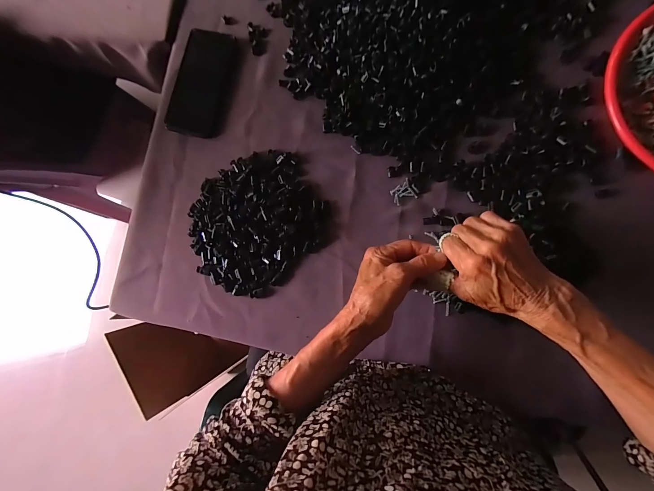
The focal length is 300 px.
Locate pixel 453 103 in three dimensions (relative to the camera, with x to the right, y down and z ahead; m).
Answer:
(0.160, -0.179, 0.375)

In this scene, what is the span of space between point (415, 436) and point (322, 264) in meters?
0.217

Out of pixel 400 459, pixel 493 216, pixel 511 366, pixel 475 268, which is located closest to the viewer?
pixel 400 459

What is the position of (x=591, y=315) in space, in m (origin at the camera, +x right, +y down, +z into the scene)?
(0.233, 0.061, 0.262)

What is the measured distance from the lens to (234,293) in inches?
16.08

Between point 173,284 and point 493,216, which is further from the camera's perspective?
point 173,284

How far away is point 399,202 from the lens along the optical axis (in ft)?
1.283

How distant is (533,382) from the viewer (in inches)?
13.59

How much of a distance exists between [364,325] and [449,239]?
123 millimetres

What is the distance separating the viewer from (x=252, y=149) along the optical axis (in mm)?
432

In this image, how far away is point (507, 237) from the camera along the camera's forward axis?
276 millimetres

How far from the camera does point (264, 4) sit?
44.8cm

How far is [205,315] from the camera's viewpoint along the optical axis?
1.371 feet

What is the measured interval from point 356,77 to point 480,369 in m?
0.399

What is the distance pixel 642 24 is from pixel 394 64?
28.5 centimetres

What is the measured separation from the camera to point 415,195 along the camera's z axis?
1.273ft

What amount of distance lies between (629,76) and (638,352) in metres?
0.315

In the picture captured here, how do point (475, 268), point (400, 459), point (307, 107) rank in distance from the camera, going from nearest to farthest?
1. point (400, 459)
2. point (475, 268)
3. point (307, 107)

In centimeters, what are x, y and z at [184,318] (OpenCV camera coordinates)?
(-20.0, 10.3, 41.7)

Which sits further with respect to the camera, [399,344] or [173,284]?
[173,284]

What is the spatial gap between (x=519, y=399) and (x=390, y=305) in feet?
0.690

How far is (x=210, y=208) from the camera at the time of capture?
417mm

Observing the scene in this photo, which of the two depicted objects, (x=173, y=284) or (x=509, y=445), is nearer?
(x=509, y=445)
